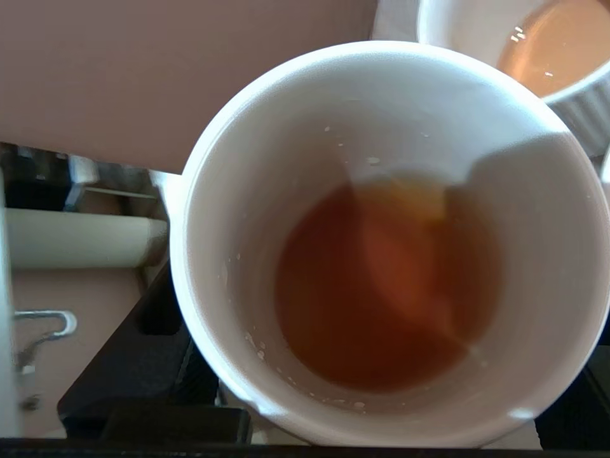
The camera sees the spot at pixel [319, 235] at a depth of 13 centimeters.
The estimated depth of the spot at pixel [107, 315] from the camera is 190 centimeters.
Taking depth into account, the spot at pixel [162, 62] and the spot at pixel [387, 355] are 35 centimeters apart.
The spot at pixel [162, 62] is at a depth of 38 centimeters.
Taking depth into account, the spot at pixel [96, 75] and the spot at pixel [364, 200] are 33 centimeters apart.
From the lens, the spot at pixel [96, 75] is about 37 centimeters away.
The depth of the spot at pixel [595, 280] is 7 centimeters.
